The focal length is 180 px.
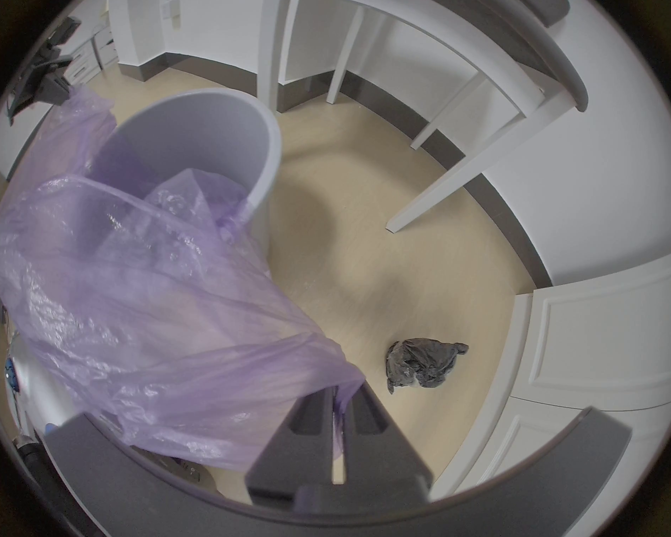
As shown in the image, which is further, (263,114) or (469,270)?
(469,270)

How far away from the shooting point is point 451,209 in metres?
0.52

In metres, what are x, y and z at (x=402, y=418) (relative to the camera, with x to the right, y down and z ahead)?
(0.161, 0.359, 0.345)

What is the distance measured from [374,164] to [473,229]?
1.346ft

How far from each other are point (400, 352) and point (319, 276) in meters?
0.21

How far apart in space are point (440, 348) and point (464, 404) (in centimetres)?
41.3

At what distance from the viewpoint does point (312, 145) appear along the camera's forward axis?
0.43 m

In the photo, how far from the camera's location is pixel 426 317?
0.41 meters

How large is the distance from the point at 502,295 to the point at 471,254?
224mm

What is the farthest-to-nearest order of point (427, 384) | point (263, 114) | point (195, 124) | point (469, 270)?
point (469, 270) > point (427, 384) > point (195, 124) > point (263, 114)

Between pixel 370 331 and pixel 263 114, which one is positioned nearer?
pixel 263 114

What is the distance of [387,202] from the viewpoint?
1.481 ft

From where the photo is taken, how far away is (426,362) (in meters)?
0.23

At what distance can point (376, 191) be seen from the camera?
45.0 centimetres

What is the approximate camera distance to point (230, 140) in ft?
0.60

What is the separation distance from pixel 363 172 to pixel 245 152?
13.46 inches

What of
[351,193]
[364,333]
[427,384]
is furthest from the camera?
[351,193]

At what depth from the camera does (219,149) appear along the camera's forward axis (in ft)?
0.65

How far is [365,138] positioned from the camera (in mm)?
489

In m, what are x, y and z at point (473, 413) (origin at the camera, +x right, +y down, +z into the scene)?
(0.447, 0.467, 0.399)

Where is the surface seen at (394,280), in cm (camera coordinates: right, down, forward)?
(13.5, 2.8, 40.8)

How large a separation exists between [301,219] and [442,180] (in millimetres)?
281

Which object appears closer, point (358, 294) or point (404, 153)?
point (358, 294)
